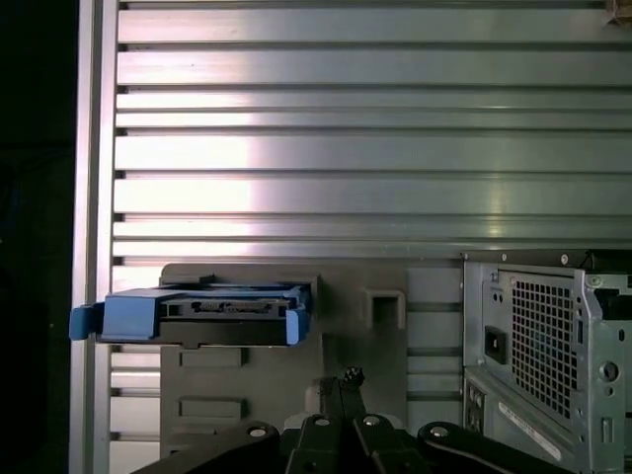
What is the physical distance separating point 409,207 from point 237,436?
0.28m

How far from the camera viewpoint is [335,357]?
342 millimetres

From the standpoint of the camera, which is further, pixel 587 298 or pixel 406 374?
pixel 406 374

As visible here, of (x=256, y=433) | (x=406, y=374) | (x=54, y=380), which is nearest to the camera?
(x=256, y=433)

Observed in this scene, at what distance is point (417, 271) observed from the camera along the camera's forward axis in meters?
0.35

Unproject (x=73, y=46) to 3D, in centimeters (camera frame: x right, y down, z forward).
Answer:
(-74.8, -59.9, 118.9)

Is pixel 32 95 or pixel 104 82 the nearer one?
pixel 104 82

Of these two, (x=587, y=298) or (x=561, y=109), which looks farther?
(x=561, y=109)

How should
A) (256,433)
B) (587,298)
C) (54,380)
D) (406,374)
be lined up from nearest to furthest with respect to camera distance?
(256,433), (587,298), (406,374), (54,380)

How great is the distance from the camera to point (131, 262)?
14.04 inches

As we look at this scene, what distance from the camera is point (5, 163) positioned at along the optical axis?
45.45 inches

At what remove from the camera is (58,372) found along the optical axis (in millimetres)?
1154

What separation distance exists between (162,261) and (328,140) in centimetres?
18.7

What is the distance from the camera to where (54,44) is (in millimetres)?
1191

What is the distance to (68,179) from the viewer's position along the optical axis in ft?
3.82

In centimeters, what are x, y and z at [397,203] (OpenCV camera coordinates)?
(7.3, -3.4, 35.2)

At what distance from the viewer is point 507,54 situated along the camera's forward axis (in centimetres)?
35.3

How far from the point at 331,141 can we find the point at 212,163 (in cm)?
11.0

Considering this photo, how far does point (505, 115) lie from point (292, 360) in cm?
29.2

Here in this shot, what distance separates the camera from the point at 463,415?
0.34 meters

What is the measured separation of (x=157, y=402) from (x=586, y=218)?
0.42 meters

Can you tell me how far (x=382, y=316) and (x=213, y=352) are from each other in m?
0.15

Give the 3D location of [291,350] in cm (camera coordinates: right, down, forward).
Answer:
(-2.1, 9.5, 34.2)
